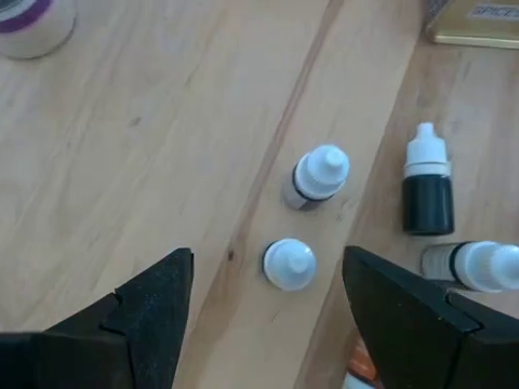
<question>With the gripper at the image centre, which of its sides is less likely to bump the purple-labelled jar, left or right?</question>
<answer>right</answer>
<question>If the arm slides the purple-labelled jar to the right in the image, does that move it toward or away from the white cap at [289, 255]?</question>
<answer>toward</answer>
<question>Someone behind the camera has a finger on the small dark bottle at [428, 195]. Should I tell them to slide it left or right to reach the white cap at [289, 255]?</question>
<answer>left</answer>
